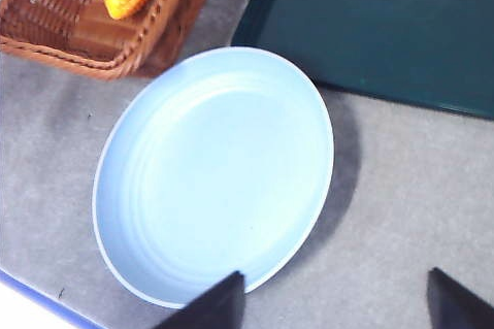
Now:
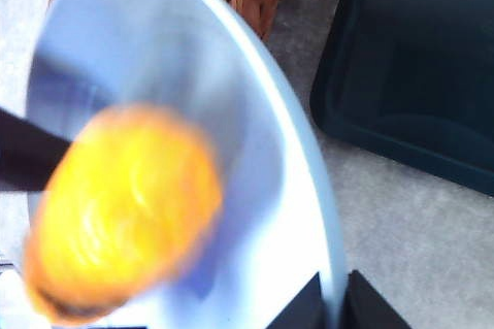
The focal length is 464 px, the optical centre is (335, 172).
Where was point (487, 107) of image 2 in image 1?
[345, 42]
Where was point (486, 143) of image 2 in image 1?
[343, 61]
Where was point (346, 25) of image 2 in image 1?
[257, 0]
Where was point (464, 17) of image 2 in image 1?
out of view
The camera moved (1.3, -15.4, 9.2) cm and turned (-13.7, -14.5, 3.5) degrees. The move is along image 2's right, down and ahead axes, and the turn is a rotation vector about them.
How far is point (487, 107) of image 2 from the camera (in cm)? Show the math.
In image 1: (345, 42)
Lens distortion: small
Without the rotation = (345, 42) rotated by (13.7, 14.5, -3.5) degrees = (461, -102)
Parallax in y = -102 - 107 = -209 px
Pixels from centre = -102 - 172 = -274 px
Depth = (focal length * move down - pixels from centre * move ahead) / parallax = (464 * (-15.4) - (-274) * 9.2) / (-209) = (-7145.6 - (-2520.8)) / (-209) = -4624.8 / (-209) = 22.1 cm
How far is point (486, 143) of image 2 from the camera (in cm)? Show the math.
In image 1: (343, 61)
Lens distortion: small
Without the rotation = (343, 61) rotated by (13.7, 14.5, -3.5) degrees = (459, -78)
Parallax in y = -78 - 143 = -221 px
Pixels from centre = -78 - 172 = -250 px
Depth = (focal length * move down - pixels from centre * move ahead) / parallax = (464 * (-15.4) - (-250) * 9.2) / (-221) = (-7145.6 - (-2300)) / (-221) = -4845.6 / (-221) = 21.9 cm
